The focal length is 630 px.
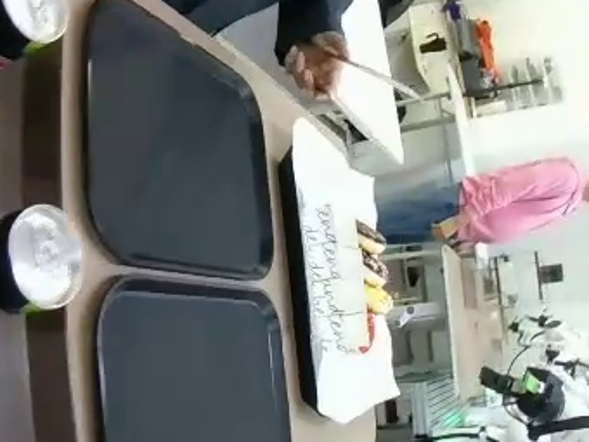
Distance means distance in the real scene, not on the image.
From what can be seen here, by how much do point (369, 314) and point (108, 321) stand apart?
58.2 cm

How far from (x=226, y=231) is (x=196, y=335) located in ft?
0.462

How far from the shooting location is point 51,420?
1.325 feet

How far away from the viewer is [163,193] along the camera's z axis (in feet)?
1.988

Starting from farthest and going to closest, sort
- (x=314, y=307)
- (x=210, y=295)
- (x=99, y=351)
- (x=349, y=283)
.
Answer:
(x=349, y=283)
(x=314, y=307)
(x=210, y=295)
(x=99, y=351)

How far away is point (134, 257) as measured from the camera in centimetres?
54.3

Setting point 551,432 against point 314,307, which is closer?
point 314,307

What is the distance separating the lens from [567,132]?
12.205 ft

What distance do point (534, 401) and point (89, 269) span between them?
31.96 inches

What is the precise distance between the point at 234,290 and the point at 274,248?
13.3 centimetres

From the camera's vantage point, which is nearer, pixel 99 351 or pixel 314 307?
pixel 99 351

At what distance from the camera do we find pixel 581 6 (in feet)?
12.503

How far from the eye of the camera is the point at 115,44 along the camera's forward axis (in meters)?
0.575

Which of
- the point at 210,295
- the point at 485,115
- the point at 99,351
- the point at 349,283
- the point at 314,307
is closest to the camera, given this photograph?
the point at 99,351

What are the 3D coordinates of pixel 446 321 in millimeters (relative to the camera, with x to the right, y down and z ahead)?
(632, 409, 2541)

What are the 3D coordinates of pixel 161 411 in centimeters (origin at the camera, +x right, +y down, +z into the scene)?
(-12.0, 17.0, 54.0)

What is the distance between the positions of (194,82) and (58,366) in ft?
1.272

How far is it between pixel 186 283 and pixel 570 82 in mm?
3805

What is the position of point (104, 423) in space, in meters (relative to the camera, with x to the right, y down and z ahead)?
(-0.150, 0.156, 0.459)

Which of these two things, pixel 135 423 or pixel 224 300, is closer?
pixel 135 423

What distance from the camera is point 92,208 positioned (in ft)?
1.645

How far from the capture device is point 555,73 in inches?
150.51

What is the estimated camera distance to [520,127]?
386.5 centimetres
